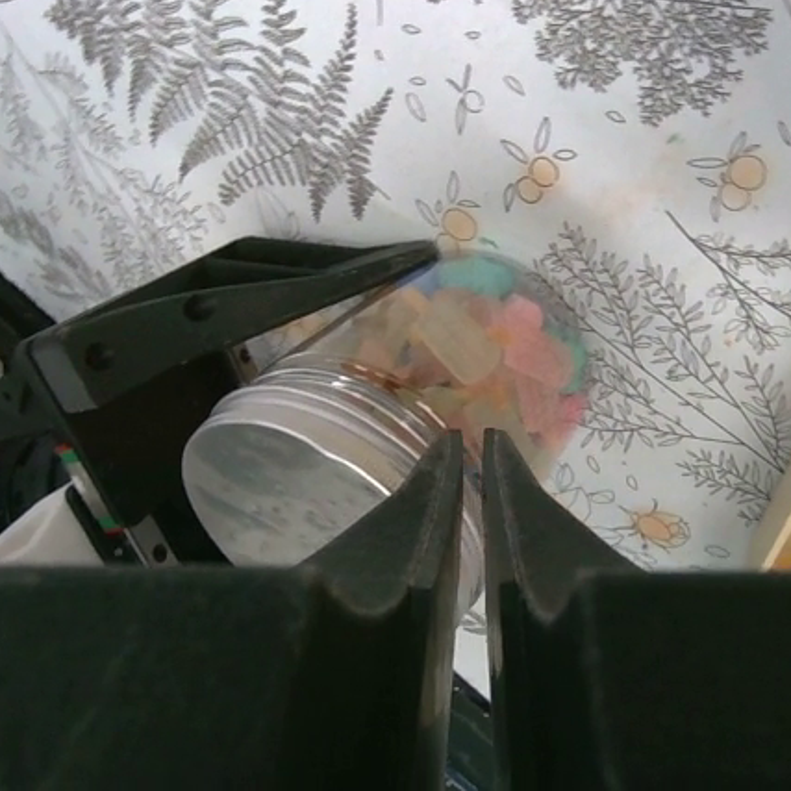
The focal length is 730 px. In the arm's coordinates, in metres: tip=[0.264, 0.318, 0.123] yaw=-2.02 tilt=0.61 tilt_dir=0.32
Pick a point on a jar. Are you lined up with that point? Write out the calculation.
Jar: pixel (478, 349)
Spot straight below the gripper: (619, 285)
Error right in the picture ≈ -0.031 m
Error up in the picture ≈ -0.012 m
Picture right, in the arm's axes = (cos(yaw), sin(yaw)) = (cos(-2.02), sin(-2.02)) = (-0.434, -0.901)
Picture up, in the arm's axes = (-sin(yaw), cos(yaw)) = (0.901, -0.434)
Move = error right × picture right + error up × picture up = -0.031 × (-0.434, -0.901) + (-0.012) × (0.901, -0.434) = (0.003, 0.033) m
Target = tip + move = (0.264, 0.318) + (0.003, 0.033) = (0.267, 0.351) m
Length of the move = √(0.003² + 0.033²) = 0.033 m
Lined up (within 0.02 m)? 0.033 ≥ 0.02, so no
